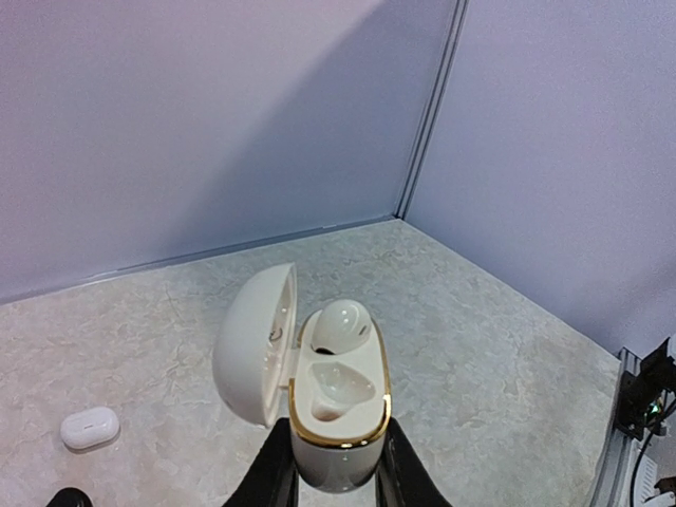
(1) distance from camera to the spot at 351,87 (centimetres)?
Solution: 70.6
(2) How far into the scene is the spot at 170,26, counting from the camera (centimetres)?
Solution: 41.3
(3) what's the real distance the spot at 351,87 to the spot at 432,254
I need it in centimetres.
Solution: 43.1
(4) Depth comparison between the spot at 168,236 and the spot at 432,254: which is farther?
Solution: spot at 432,254
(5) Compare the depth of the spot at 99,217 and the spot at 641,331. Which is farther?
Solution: spot at 641,331
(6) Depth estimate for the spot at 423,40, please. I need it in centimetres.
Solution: 77.2
